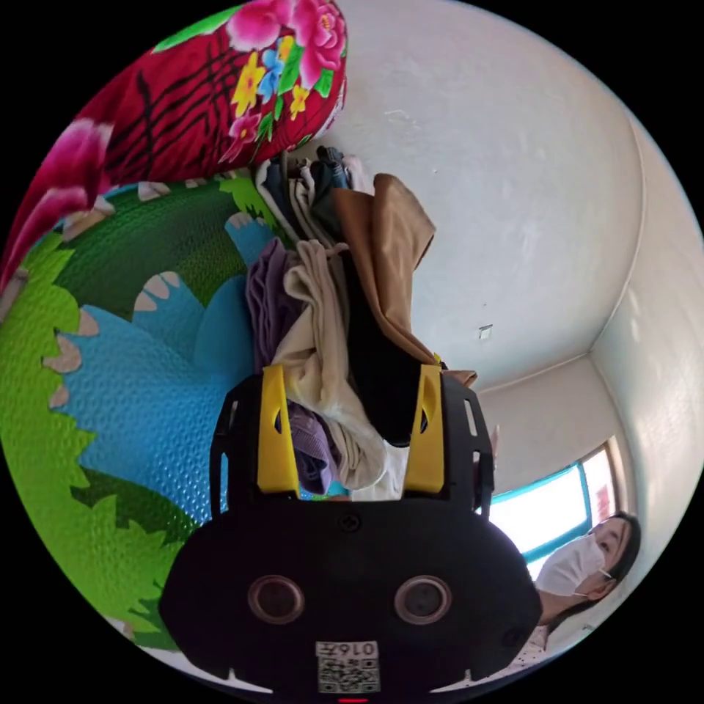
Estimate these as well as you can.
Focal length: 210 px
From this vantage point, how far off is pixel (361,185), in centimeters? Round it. About 52 cm from the camera.
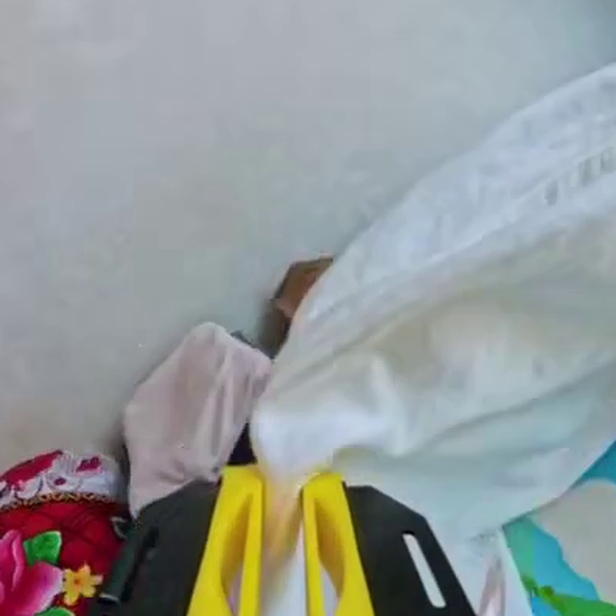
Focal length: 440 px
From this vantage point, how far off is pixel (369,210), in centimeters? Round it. About 116 cm from the camera.
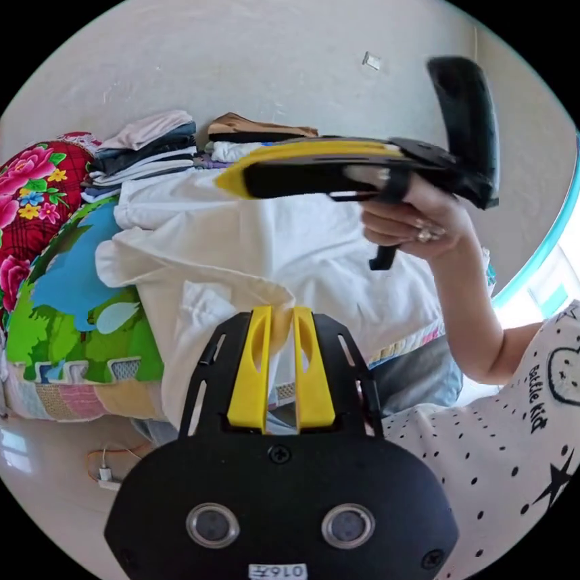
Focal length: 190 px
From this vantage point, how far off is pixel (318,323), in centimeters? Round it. About 10 cm from the camera.
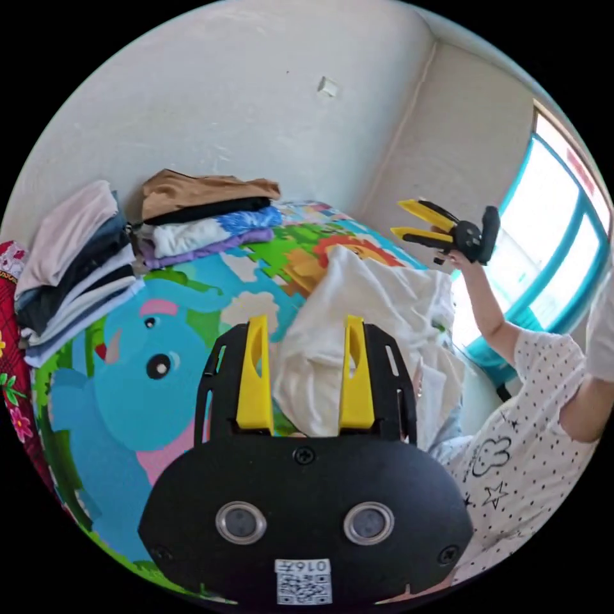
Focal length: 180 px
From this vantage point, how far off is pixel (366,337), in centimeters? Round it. About 10 cm from the camera.
